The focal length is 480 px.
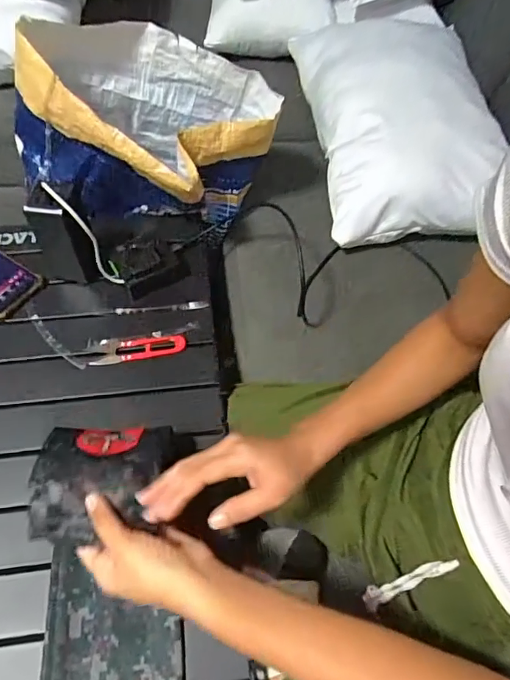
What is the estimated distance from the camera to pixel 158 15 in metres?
1.352

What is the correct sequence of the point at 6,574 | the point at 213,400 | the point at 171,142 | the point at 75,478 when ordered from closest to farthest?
the point at 75,478 < the point at 6,574 < the point at 213,400 < the point at 171,142

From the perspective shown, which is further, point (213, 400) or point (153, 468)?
point (213, 400)

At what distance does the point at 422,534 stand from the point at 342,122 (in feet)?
2.024

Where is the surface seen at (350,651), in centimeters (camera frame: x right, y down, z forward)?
(6.5, 21.0, 33.2)

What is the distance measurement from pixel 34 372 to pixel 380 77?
0.677 m

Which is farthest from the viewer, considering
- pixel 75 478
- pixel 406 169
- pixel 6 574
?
pixel 406 169

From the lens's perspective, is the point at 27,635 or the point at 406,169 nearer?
the point at 27,635

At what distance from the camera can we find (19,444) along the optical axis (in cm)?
53.0

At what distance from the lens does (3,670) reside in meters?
0.423

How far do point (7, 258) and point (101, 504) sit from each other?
16.50 inches

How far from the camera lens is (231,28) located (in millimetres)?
959

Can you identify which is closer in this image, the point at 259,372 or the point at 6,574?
the point at 6,574

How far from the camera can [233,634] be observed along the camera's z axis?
337 millimetres

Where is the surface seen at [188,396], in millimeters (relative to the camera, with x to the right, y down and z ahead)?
(-79, 67, 570)

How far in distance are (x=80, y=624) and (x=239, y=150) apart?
58.8cm

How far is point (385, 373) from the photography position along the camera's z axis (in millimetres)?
472

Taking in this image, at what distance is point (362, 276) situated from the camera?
72.4cm

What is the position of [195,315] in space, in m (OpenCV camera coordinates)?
(-0.078, -0.033, 0.632)

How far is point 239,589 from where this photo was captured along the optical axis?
357 millimetres

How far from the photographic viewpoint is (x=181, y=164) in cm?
63.9

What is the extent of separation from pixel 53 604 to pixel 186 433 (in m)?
0.203

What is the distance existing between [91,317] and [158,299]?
0.089 metres
